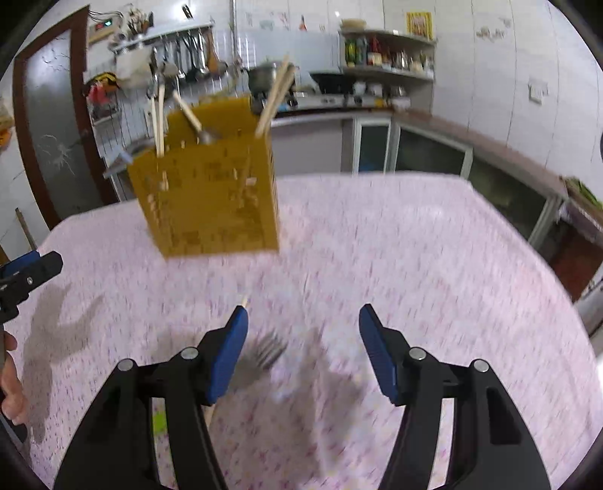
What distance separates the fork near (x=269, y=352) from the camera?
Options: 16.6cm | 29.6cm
16.6cm
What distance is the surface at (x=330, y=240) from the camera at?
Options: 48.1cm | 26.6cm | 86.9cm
26.6cm
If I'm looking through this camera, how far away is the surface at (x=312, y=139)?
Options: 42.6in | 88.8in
42.6in
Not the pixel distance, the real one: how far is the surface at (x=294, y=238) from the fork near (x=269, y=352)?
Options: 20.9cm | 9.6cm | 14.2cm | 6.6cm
14.2cm
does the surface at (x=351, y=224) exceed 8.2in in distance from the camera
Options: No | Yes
Yes
